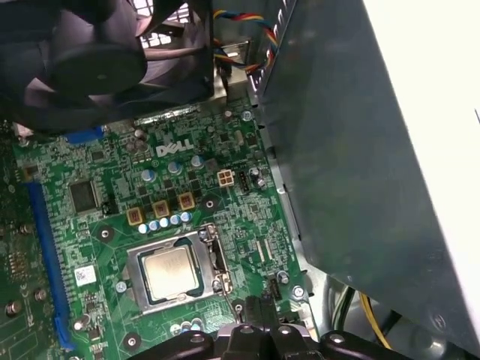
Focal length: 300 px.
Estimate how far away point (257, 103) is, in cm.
23.2
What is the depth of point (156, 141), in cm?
21.4
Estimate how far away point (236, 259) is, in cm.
21.0
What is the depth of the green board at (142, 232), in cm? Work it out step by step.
Real size ≈ 15.8 cm
Opposite edges: (59, 254), (278, 198)
Size in the image = sqrt((278 - 59)^2 + (254 - 198)^2) = 226 px
Distance = focal length * real size / size in the image = 300 * 15.8 / 226 = 21.0 cm
